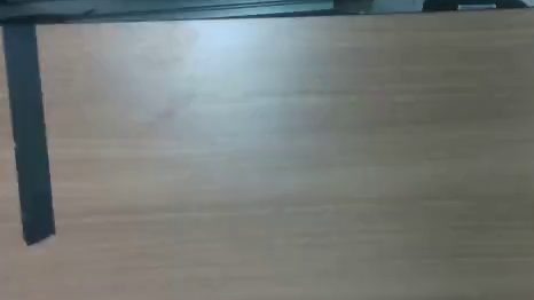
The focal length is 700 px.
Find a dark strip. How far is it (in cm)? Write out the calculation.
Position in the image: (30, 134)
Opposite edges: (18, 23), (39, 241)
Size in pixels = sqrt((39 - 18)**2 + (241 - 23)**2) = 219 px
True size ~ 15.6 cm
Distance = focal length * true size / size in pixels = 700 * 15.6 / 219 = 49.9 cm
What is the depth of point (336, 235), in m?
0.522
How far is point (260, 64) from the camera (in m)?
0.507
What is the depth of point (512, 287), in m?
0.532
